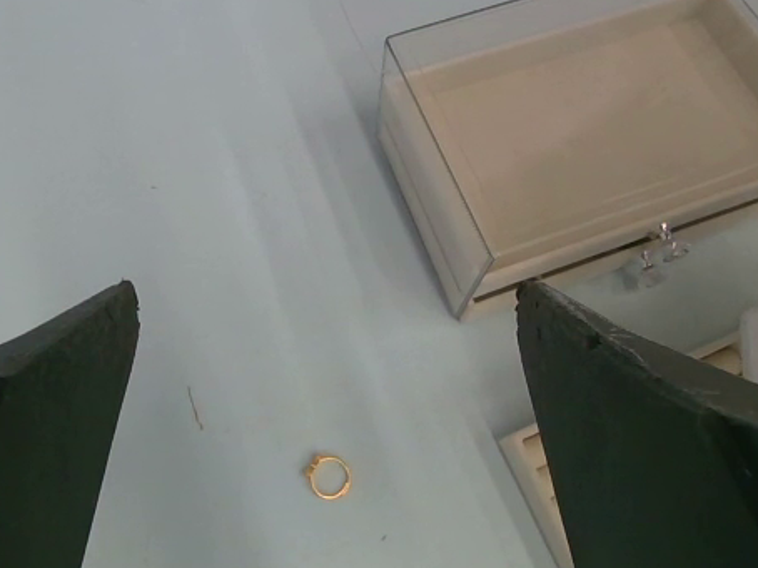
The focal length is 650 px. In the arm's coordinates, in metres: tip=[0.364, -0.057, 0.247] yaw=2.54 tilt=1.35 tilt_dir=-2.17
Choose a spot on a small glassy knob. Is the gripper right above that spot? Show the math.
Small glassy knob: at (656, 254)
Where the gripper would land: (339, 445)
Error right in the image ≈ 0.180 m
Error up in the image ≈ 0.096 m
Image right, in the arm's axes = (cos(yaw), sin(yaw)) = (cos(2.54), sin(2.54)) = (-0.824, 0.566)
Image up, in the arm's axes = (-sin(yaw), cos(yaw)) = (-0.566, -0.824)
Move = error right * image right + error up * image up = 0.180 * (-0.824, 0.566) + 0.096 * (-0.566, -0.824) = (-0.203, 0.023) m
New position = tip + move = (0.364, -0.057) + (-0.203, 0.023) = (0.161, -0.034) m
Distance to move = sqrt((-0.203)^2 + 0.023^2) = 0.204 m
Lined up (within 0.02 m)? 0.204 >= 0.02, so no
